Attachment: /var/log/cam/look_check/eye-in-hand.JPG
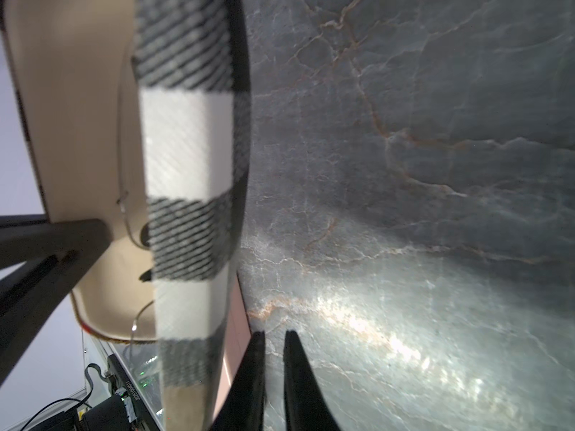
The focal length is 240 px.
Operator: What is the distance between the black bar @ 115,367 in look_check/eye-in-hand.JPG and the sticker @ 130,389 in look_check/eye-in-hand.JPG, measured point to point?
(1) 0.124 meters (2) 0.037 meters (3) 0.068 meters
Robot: (3) 0.068 meters
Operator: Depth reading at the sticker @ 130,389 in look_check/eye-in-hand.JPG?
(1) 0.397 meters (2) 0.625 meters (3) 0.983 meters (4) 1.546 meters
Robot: (1) 0.397 meters
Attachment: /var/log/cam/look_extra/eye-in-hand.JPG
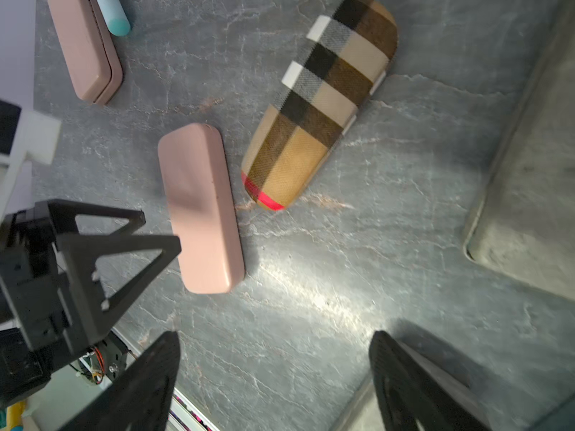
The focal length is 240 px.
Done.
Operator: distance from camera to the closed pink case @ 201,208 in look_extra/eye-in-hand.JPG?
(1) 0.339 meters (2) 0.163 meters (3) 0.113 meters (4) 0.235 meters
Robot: (4) 0.235 meters
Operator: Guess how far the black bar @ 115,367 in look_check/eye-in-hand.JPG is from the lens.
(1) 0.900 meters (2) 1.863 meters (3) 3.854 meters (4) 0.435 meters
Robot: (4) 0.435 meters
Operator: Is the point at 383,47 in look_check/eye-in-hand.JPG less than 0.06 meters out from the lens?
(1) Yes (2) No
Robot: (2) No
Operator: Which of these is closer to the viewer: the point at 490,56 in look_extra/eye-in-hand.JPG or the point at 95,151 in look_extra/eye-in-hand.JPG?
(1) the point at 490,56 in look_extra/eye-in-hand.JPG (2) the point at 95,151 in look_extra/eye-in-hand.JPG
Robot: (1) the point at 490,56 in look_extra/eye-in-hand.JPG
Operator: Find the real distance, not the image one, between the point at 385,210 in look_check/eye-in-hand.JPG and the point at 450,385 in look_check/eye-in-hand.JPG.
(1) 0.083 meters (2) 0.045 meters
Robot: (1) 0.083 meters
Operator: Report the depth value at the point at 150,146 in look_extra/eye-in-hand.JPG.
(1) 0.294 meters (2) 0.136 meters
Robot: (1) 0.294 meters
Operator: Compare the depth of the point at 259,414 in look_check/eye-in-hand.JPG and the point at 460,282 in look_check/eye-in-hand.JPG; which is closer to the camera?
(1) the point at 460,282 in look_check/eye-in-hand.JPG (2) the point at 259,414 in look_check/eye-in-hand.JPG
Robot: (2) the point at 259,414 in look_check/eye-in-hand.JPG
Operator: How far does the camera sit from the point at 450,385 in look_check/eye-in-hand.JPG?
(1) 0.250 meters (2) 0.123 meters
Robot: (2) 0.123 meters
